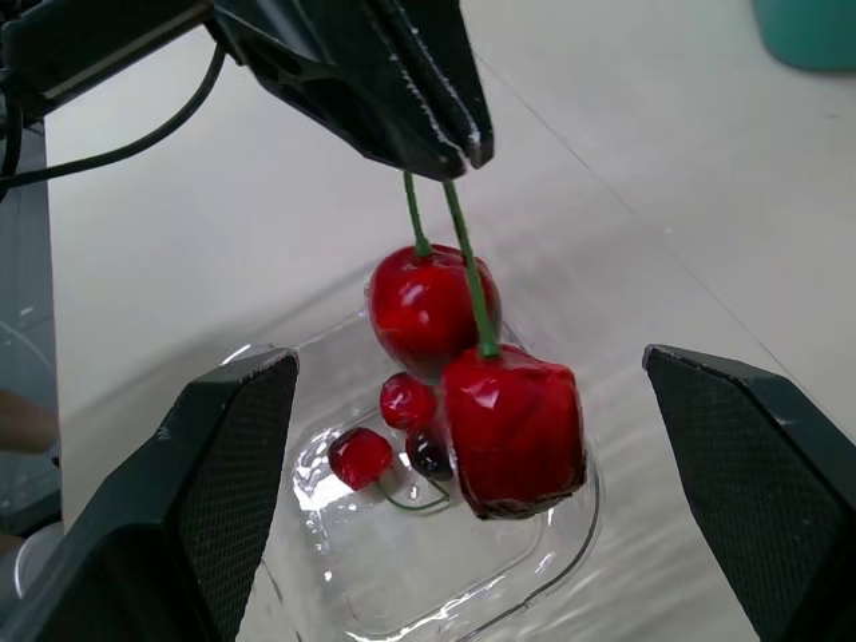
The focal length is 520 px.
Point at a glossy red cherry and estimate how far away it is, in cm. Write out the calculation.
Location: (361, 454)
Edge pixels: (338, 477), (379, 436)
Span in the image = √((379 − 338)² + (477 − 436)²) = 58 px
Real span ≈ 2.8 cm
Distance from the camera = focal length × real span / span in the image = 520 × 2.8 / 58 = 25.1 cm
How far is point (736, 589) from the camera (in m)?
0.075
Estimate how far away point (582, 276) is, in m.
0.315
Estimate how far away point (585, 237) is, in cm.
33.0
